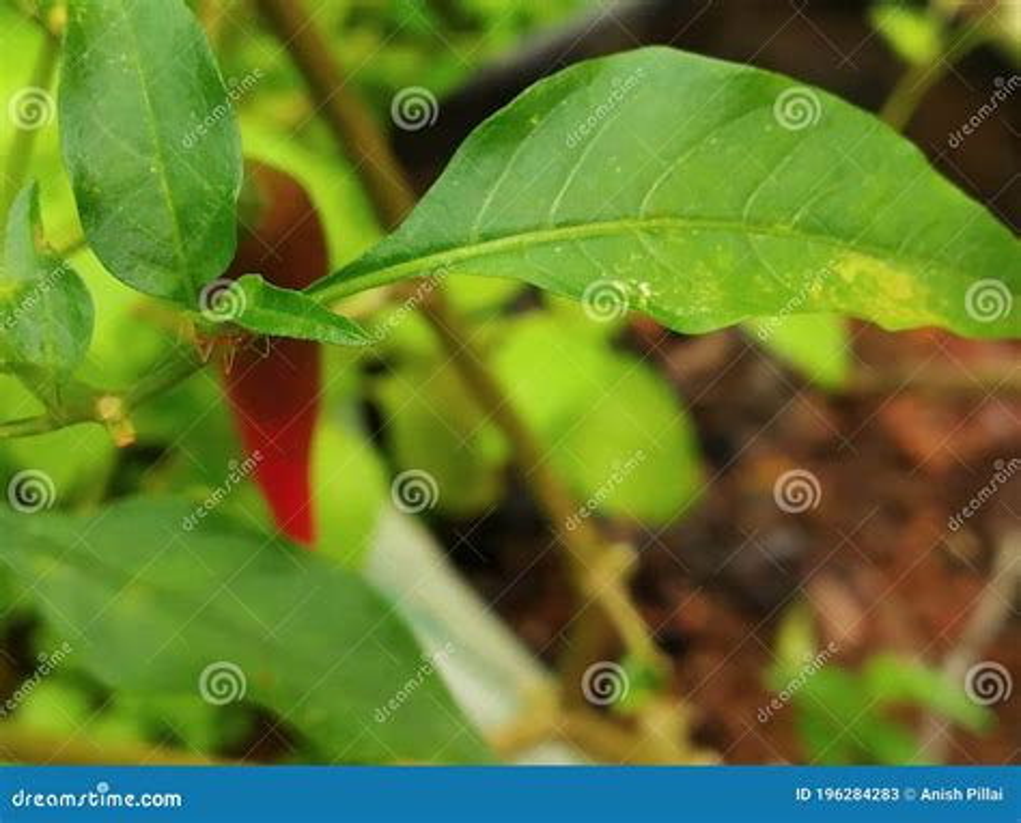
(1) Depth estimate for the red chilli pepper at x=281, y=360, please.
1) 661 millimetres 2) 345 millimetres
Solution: 2)
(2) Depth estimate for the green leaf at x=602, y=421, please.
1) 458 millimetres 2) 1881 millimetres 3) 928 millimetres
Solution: 1)
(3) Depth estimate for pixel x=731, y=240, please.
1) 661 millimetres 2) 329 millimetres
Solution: 2)
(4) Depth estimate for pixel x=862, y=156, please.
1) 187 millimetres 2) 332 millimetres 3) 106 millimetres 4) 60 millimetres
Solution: 2)
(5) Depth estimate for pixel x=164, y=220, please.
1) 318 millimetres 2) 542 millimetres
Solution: 1)
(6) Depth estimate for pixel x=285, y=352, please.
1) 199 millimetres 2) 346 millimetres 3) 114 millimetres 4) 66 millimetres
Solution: 2)
